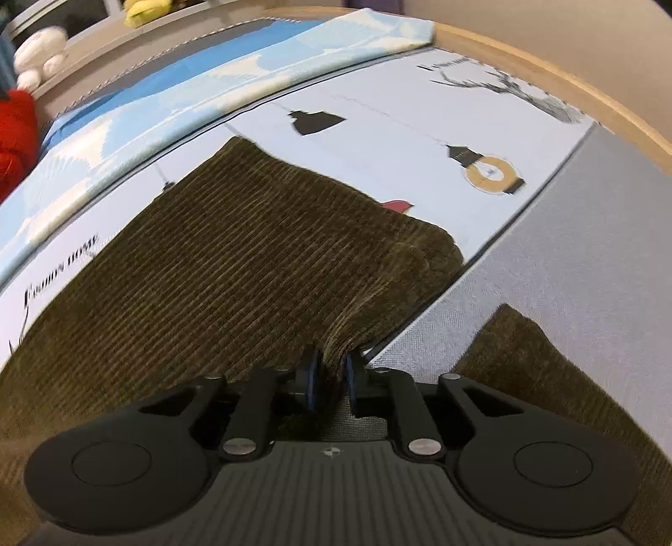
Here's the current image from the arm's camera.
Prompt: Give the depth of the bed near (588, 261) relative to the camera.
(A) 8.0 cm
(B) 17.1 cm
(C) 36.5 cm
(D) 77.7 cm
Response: B

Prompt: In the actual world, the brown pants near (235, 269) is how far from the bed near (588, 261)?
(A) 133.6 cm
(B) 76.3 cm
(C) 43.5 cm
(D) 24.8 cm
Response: D

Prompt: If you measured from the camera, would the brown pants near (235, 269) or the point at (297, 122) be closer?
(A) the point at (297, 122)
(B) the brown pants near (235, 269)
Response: B

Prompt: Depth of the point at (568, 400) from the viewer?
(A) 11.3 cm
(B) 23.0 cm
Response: A

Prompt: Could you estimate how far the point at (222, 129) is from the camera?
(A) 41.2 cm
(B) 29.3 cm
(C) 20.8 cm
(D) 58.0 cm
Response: B

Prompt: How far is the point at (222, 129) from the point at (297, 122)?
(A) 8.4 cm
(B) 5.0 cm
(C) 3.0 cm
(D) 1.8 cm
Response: A

